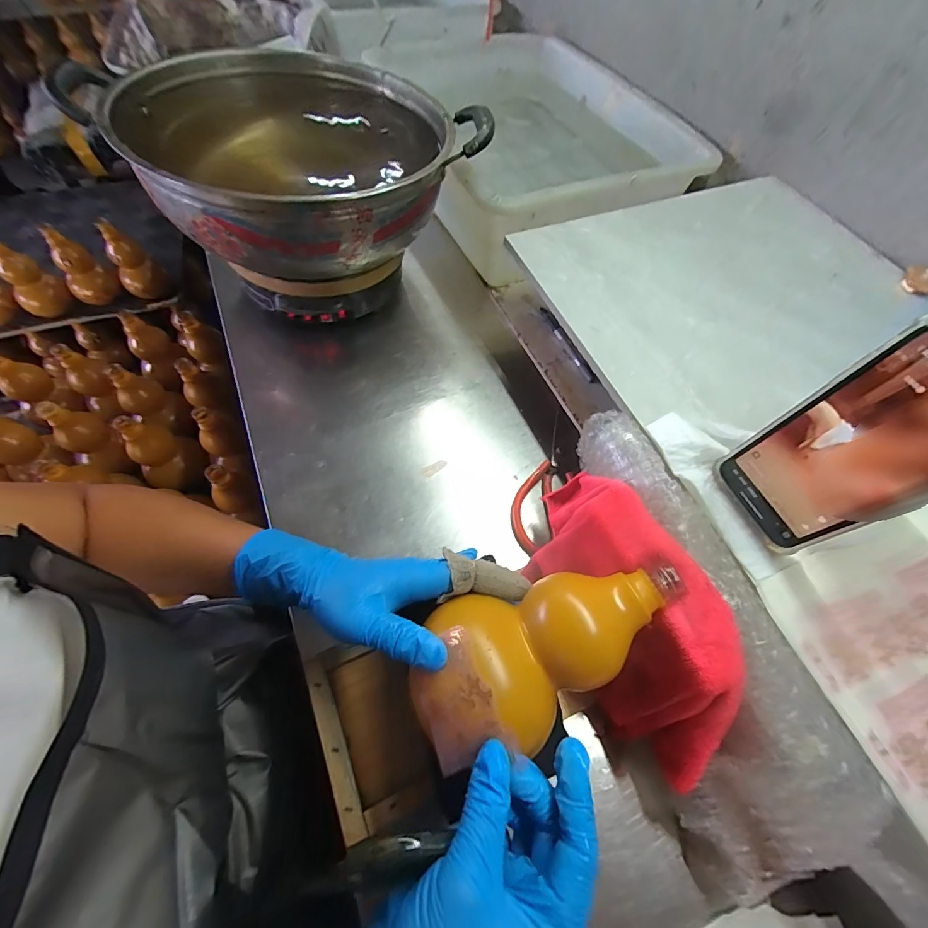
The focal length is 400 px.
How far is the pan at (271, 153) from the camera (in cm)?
46.3
